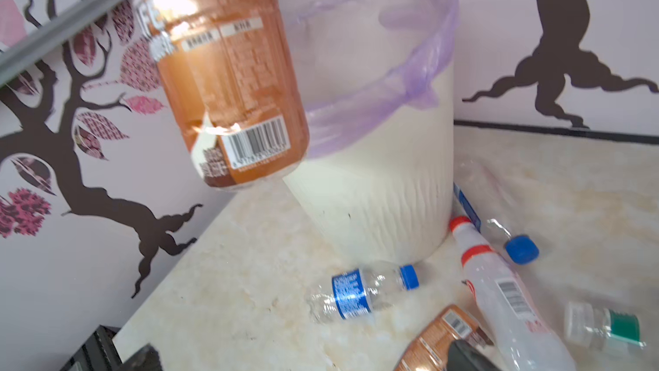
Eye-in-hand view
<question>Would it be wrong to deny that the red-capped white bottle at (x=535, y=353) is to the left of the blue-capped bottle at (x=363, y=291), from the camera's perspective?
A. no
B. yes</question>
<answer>A.</answer>
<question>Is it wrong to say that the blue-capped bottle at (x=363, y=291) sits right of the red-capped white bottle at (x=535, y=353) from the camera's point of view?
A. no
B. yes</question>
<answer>B.</answer>
